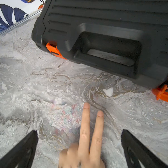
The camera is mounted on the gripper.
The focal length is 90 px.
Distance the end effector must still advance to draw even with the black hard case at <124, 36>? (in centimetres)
10.0 centimetres
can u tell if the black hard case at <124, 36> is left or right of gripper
Right
